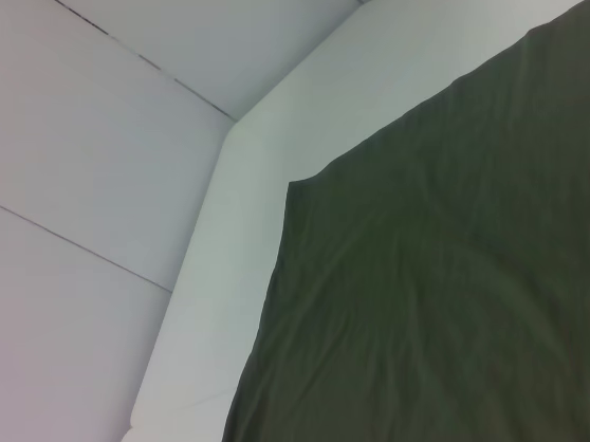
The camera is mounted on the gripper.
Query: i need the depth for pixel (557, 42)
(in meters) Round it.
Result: The estimated depth of pixel (557, 42) from the camera is 0.53m.
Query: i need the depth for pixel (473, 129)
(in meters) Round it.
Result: The estimated depth of pixel (473, 129) from the camera is 0.56m.
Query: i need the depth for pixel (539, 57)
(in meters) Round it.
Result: The estimated depth of pixel (539, 57) from the camera is 0.54m.
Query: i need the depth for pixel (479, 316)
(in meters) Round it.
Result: The estimated depth of pixel (479, 316) from the camera is 0.44m.
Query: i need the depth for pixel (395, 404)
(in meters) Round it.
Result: The estimated depth of pixel (395, 404) from the camera is 0.47m.
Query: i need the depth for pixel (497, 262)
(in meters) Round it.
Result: The estimated depth of pixel (497, 262) from the camera is 0.45m.
